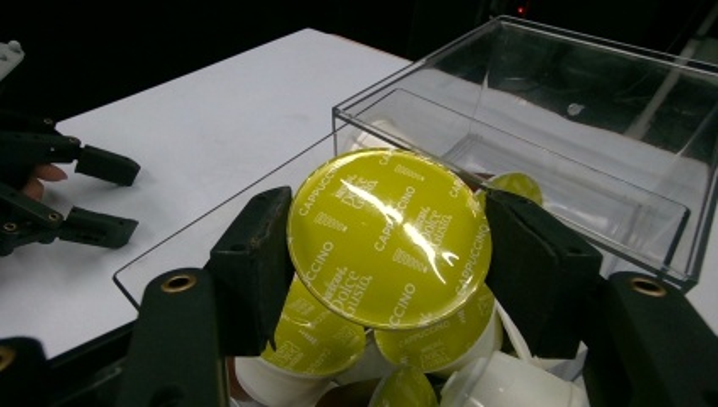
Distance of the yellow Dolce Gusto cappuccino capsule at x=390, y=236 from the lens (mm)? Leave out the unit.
83
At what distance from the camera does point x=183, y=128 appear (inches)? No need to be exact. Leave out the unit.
14
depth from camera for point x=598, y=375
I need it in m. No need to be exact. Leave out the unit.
0.07
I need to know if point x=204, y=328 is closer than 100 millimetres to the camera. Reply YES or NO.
YES.
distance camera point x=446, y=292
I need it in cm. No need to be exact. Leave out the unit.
8
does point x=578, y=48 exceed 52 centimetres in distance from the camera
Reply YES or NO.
NO.
